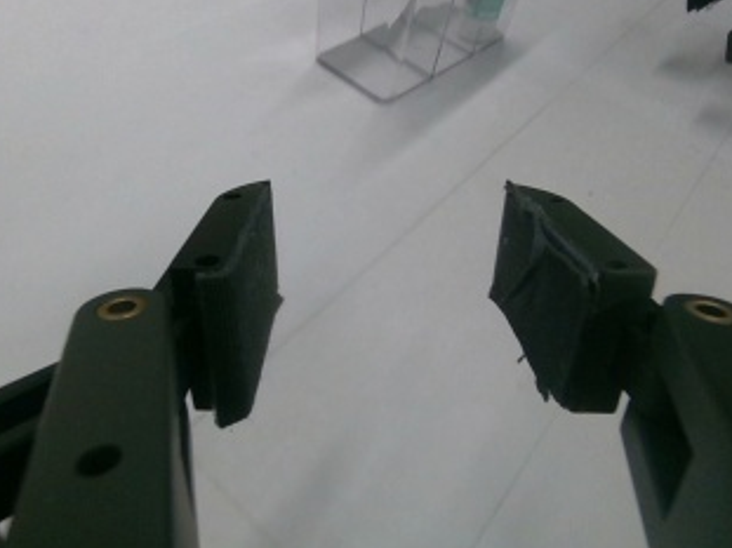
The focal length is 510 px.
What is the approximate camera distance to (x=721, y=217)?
26.8 centimetres

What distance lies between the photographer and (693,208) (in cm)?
26.9

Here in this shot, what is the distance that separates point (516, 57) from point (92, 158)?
261 millimetres

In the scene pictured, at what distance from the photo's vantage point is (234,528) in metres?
0.152

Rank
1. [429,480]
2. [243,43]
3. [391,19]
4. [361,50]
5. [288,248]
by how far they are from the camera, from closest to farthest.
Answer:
[429,480] < [288,248] < [391,19] < [361,50] < [243,43]

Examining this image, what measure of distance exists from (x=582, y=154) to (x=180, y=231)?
214 millimetres

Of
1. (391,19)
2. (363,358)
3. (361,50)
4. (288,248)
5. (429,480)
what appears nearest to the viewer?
(429,480)

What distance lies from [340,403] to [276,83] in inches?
7.38

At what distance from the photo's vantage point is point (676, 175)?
283mm

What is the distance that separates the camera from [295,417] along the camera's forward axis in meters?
0.175

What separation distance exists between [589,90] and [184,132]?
244 mm

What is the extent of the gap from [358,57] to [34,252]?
186mm

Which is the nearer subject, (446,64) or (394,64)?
(394,64)

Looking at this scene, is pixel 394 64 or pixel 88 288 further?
pixel 394 64

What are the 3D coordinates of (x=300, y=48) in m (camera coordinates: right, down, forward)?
(-0.040, -0.136, 0.306)

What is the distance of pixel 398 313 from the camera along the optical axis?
0.205 m

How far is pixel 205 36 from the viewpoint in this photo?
300mm

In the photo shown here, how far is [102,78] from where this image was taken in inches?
10.42

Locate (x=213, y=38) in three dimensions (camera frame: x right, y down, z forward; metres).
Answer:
(-0.091, -0.139, 0.299)

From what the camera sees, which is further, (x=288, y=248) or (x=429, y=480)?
(x=288, y=248)

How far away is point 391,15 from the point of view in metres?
0.250

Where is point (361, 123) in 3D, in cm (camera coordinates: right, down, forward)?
(-0.3, -8.0, 27.1)
